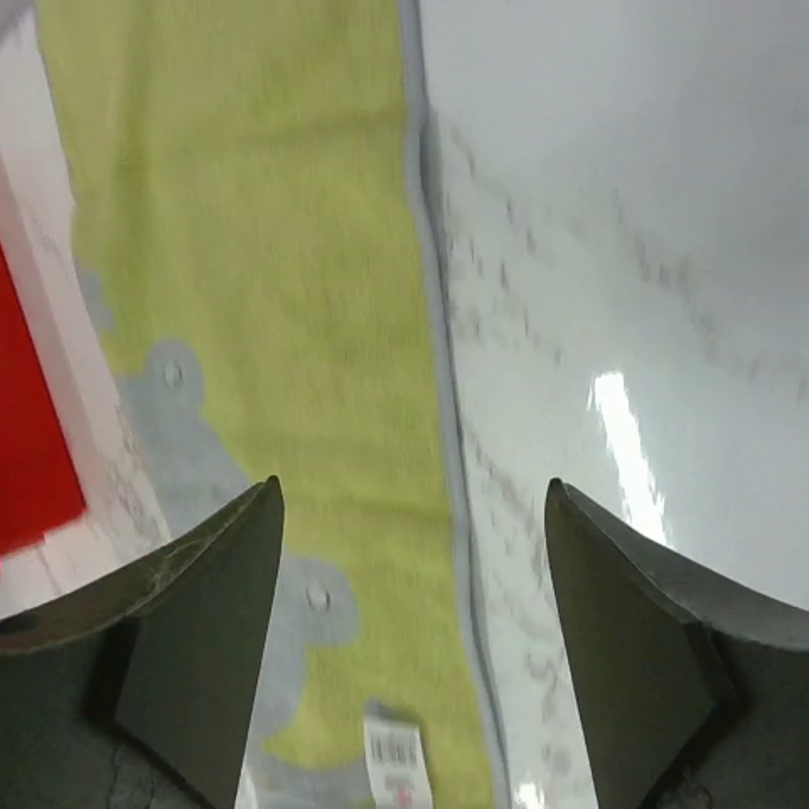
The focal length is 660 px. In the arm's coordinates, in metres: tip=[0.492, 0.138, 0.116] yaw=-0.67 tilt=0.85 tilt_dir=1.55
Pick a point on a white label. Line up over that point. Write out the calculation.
White label: at (398, 782)
Spot straight below the gripper: (578, 411)
Gap right in the image: about -0.086 m
Gap up in the image: about -0.204 m
Image right, in the arm's axes = (cos(yaw), sin(yaw)) = (cos(-0.67), sin(-0.67)) = (0.784, -0.621)
Image up, in the arm's axes = (-sin(yaw), cos(yaw)) = (0.621, 0.784)
Move = gap right * image right + gap up * image up = -0.086 * (0.784, -0.621) + (-0.204) * (0.621, 0.784) = (-0.194, -0.107) m
Goal = tip + move = (0.492, 0.138) + (-0.194, -0.107) = (0.298, 0.031) m
Length of the move = sqrt((-0.194)^2 + (-0.107)^2) = 0.222 m
Lined up before the move (within 0.02 m)? 0.222 >= 0.02, so no
